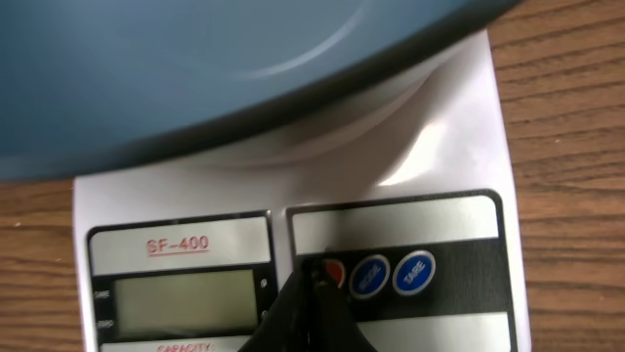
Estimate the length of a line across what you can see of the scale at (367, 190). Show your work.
Physical size ~ 15.1 cm
Opposite edges: (74, 236), (514, 190)
Size in the image = sqrt((514 - 74)**2 + (236 - 190)**2) = 442 px
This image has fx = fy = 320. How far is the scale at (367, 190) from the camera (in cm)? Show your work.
Distance = focal length * physical size / size in the image = 320 * 15.1 / 442 = 10.9 cm
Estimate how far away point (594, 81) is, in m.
0.121
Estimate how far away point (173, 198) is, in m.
0.110
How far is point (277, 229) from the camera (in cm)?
10.6
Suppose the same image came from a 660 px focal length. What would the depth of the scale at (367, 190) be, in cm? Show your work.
Distance = focal length * physical size / size in the image = 660 * 15.1 / 442 = 22.5 cm
